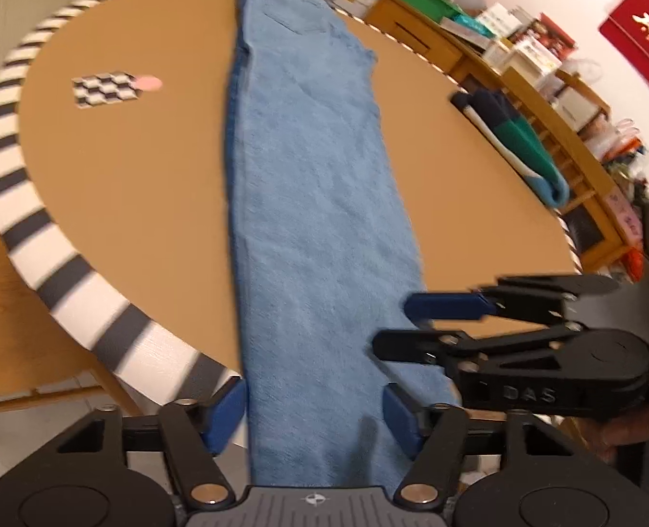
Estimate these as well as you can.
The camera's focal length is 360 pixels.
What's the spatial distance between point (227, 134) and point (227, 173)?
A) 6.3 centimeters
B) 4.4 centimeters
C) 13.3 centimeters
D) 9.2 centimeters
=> B
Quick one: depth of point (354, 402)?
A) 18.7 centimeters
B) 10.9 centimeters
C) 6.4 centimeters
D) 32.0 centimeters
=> A
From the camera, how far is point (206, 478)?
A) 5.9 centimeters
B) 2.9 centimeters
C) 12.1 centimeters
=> A
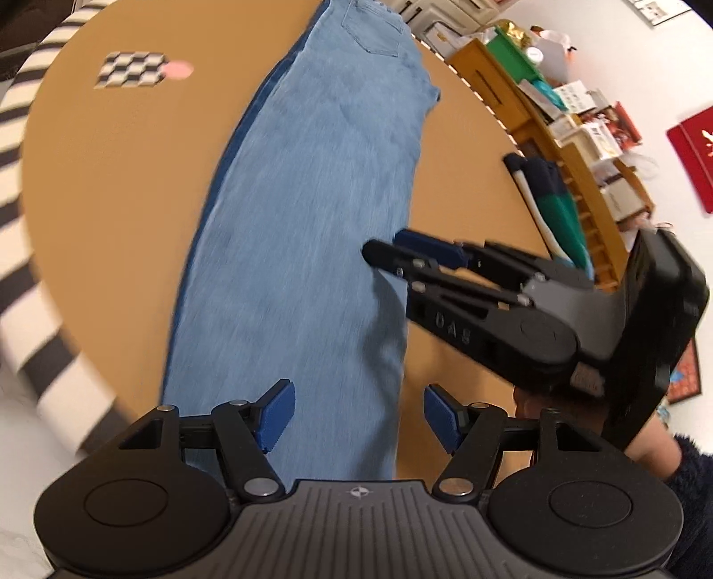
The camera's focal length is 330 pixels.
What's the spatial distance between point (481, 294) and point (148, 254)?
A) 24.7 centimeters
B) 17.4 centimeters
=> B
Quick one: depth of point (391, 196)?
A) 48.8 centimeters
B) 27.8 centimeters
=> B
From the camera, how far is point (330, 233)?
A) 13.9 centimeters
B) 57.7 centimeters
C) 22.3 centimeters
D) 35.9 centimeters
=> C
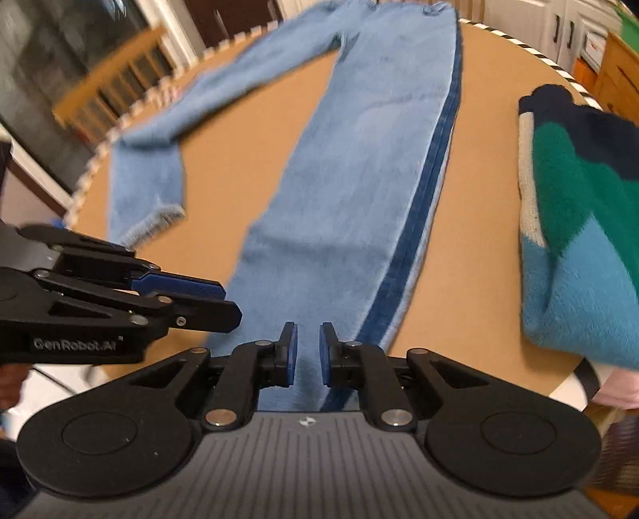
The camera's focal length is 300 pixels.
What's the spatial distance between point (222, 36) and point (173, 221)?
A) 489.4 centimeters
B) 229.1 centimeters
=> B
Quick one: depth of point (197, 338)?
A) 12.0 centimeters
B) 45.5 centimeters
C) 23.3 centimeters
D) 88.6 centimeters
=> C
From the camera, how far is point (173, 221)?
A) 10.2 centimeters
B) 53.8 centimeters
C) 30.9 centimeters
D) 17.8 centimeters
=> C
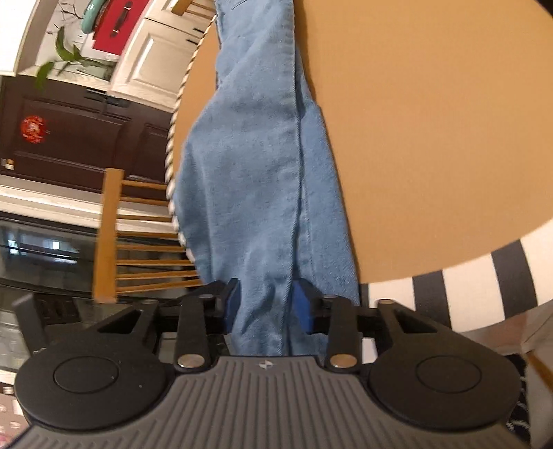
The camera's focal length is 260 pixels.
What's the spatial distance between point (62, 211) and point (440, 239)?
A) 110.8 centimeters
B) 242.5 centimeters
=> B
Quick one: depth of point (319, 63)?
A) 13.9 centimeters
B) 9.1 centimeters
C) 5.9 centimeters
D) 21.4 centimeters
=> D
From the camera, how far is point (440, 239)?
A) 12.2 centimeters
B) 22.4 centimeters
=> A
